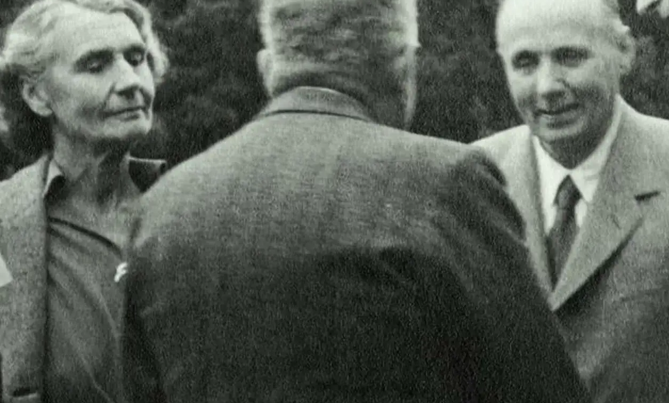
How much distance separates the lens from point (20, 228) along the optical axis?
4561mm

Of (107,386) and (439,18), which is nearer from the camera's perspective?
(107,386)

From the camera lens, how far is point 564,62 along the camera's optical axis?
499cm

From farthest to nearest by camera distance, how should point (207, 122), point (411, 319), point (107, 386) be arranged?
1. point (207, 122)
2. point (107, 386)
3. point (411, 319)

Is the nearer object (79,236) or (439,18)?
(79,236)

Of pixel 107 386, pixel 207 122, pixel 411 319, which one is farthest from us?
pixel 207 122

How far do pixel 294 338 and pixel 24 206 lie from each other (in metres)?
1.58

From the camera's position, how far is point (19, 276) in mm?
4481

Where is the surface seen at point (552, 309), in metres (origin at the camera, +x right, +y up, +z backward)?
(0.42, -0.21, -3.73)

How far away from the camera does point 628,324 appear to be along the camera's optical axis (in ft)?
14.9

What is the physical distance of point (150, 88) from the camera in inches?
196

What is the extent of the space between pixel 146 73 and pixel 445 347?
1889 mm

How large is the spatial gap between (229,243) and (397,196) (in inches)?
11.6

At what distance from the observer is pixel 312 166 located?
3.34m

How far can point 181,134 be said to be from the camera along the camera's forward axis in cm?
1416

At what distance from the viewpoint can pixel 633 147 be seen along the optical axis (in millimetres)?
4879

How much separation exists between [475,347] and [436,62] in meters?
10.9

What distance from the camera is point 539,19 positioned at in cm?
508

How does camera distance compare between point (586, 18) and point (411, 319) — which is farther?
point (586, 18)

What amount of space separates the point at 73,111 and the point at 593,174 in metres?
1.30

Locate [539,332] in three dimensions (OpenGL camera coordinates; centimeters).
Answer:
(36, -23, -335)

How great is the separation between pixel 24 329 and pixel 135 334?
2.99ft

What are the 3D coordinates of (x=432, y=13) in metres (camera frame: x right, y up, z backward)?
(0.73, 1.41, -14.51)
